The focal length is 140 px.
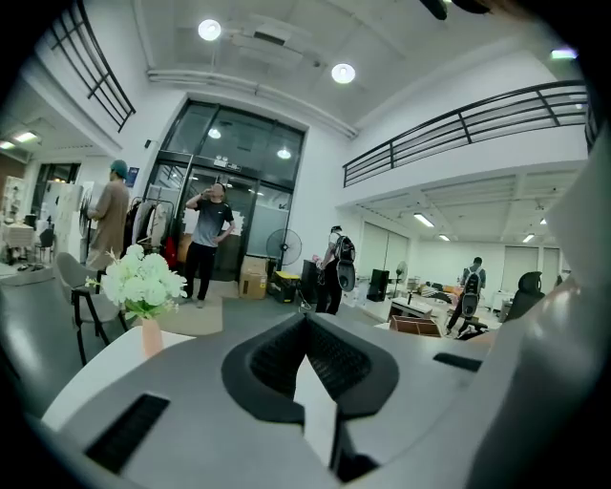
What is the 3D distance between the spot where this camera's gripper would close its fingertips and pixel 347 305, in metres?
3.814

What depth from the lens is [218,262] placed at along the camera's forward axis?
10.763 ft

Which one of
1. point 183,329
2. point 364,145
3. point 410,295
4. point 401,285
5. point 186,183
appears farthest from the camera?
point 401,285

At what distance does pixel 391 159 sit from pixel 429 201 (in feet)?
4.584

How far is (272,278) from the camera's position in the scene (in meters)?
3.153

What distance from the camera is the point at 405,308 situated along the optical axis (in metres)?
2.019

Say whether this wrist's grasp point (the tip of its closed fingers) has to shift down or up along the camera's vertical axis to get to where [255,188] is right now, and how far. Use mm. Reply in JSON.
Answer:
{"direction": "up", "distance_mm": 1467}

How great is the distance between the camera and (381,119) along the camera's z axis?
3.156m

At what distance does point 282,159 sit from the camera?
3.860 meters

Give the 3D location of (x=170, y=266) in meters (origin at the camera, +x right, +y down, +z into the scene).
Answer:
(-2.867, 0.519, 2.428)

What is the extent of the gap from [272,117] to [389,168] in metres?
3.666

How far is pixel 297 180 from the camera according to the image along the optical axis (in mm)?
3845

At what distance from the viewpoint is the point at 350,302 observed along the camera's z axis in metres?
3.399

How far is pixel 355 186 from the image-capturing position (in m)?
3.595

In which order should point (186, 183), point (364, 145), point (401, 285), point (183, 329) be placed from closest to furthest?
point (183, 329) → point (186, 183) → point (364, 145) → point (401, 285)

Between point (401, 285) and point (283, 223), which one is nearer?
point (283, 223)

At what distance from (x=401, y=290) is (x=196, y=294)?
707.8 cm

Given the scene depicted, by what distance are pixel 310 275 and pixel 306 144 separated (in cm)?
368.9

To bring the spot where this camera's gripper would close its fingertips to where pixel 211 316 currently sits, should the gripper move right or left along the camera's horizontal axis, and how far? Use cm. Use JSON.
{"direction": "left", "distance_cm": 133.0}

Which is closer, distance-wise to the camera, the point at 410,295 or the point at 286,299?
the point at 410,295

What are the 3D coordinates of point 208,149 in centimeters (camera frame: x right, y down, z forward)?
(-251.9, -246.4, 301.3)

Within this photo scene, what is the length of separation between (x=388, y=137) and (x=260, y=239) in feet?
14.078

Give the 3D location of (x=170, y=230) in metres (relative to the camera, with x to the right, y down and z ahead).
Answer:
(-3.046, -0.277, 2.597)

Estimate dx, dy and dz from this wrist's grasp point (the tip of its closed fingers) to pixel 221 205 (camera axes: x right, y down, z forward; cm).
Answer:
(-127.4, -61.7, 188.1)

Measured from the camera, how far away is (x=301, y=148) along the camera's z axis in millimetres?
4040

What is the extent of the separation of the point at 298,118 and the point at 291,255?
4.116 metres

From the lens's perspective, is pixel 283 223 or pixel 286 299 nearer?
pixel 286 299
